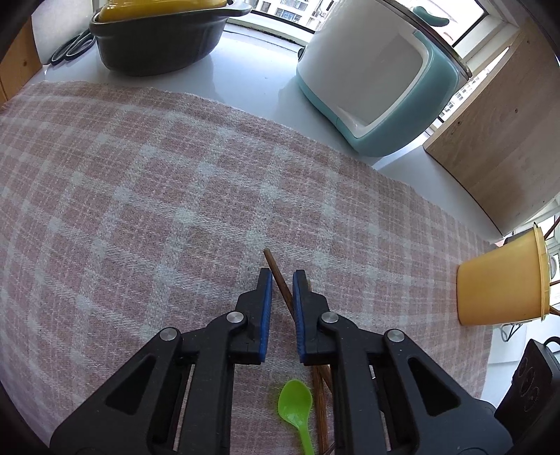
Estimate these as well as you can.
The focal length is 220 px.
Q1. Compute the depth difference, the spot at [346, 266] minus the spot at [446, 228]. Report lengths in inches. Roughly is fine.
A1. -3 inches

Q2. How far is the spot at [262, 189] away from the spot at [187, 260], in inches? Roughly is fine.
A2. 3 inches

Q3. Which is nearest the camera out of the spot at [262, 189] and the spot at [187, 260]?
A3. The spot at [187, 260]

